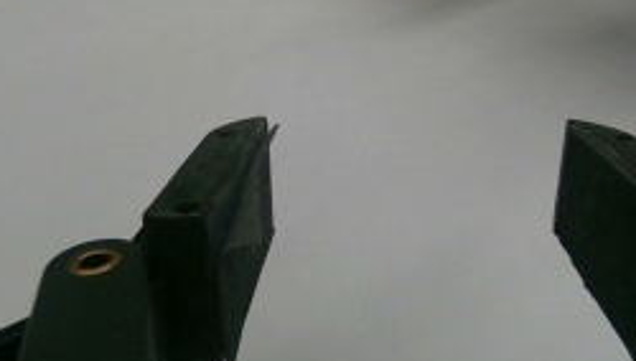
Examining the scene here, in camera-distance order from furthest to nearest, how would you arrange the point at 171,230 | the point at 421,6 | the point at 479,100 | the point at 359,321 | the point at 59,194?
1. the point at 421,6
2. the point at 479,100
3. the point at 59,194
4. the point at 359,321
5. the point at 171,230

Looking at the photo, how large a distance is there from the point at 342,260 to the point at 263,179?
0.101 m

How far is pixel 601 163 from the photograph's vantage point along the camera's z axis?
84 mm

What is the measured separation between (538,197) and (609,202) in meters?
0.144

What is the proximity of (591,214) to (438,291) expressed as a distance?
0.338 ft

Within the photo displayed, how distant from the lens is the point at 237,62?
263 millimetres

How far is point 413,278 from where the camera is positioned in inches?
7.44

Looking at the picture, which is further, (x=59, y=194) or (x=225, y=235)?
(x=59, y=194)

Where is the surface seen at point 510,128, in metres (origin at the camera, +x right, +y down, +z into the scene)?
(0.088, -0.024, 0.246)

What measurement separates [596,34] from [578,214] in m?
0.266

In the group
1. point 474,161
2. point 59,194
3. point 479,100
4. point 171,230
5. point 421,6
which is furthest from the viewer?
point 421,6

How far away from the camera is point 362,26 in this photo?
294 millimetres

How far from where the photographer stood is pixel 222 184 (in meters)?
0.078

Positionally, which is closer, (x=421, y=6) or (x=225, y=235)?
(x=225, y=235)

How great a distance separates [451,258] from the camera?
0.195 m

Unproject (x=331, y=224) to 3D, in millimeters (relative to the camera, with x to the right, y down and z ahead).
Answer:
(6, 16, 202)

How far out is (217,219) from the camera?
74 millimetres

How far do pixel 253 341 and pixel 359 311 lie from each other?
34 millimetres

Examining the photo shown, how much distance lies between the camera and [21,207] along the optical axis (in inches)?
7.78

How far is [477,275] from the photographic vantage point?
0.191 metres

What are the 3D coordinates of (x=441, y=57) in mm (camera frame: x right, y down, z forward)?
(65, -64, 280)

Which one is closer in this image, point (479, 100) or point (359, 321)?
point (359, 321)

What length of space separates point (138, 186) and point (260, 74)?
8.2 cm
